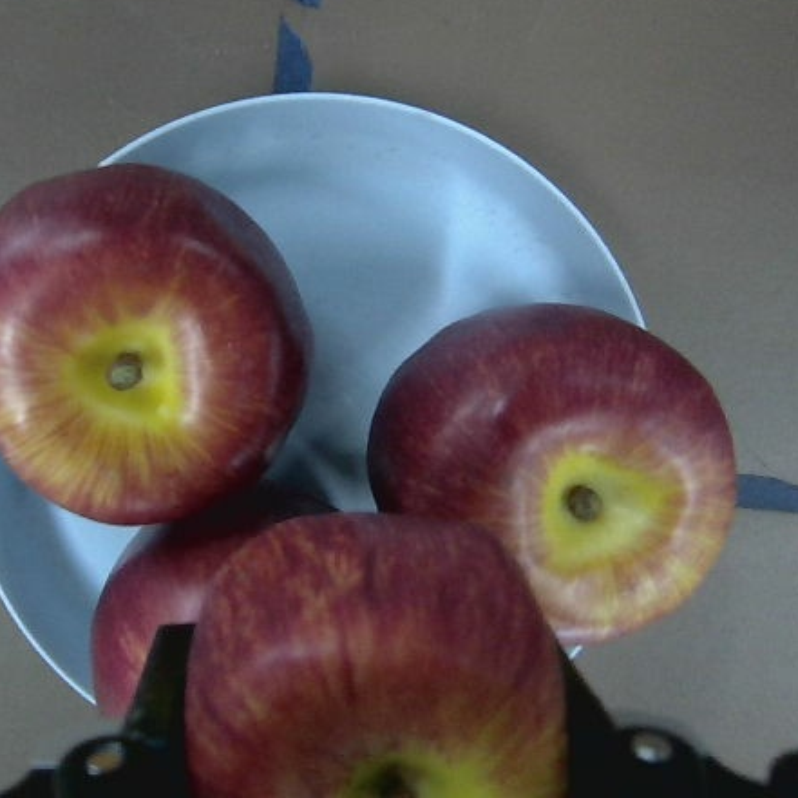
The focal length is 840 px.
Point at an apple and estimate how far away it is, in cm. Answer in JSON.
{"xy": [131, 326], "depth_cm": 16.2}
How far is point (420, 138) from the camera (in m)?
0.211
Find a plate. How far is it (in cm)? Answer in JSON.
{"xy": [408, 223], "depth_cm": 22.4}
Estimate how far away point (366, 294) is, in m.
0.228
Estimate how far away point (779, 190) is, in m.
0.228
